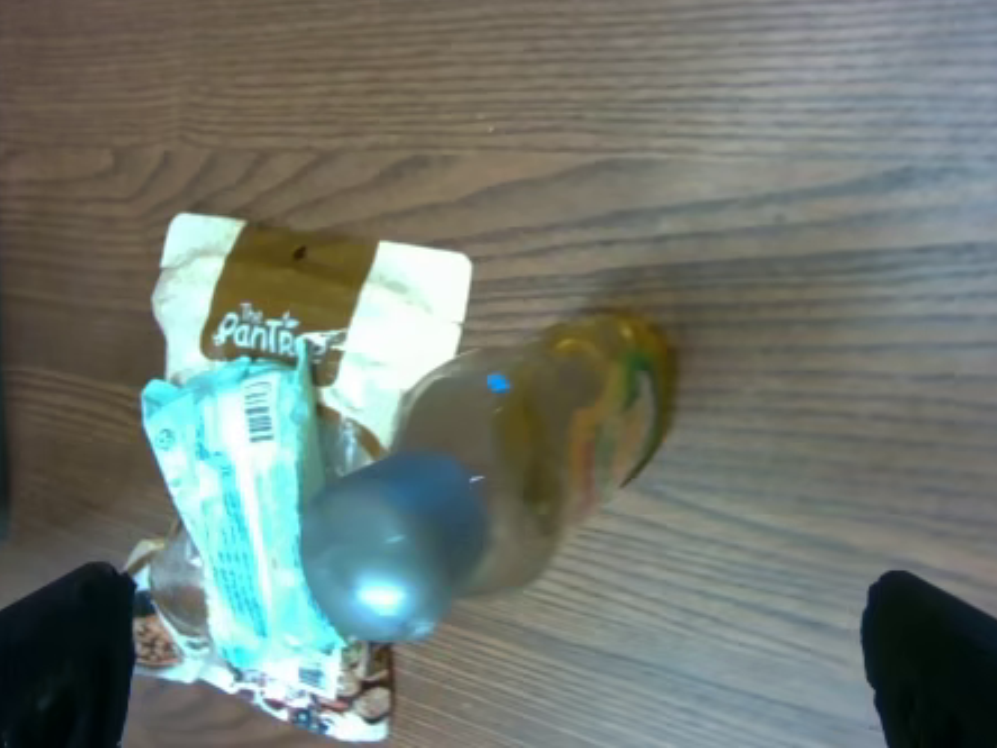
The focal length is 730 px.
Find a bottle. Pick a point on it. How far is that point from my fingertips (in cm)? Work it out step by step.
Where the fingertips would meet: at (515, 607), depth ≈ 9.5 cm
Bottle: at (531, 421), depth ≈ 16.5 cm
Ahead = object depth - fingertip depth = 16.5 - 9.5 = 7.0 cm
Right of the fingertips ≈ 0.3 cm
Down from the fingertips ≈ -1.7 cm
Total distance = √(ahead² + right² + down²) = √(7.0² + 0.3² + (-1.7)²) = 7.2 cm
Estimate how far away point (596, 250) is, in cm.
27.2
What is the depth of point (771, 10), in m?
0.239
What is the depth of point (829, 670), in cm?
25.6
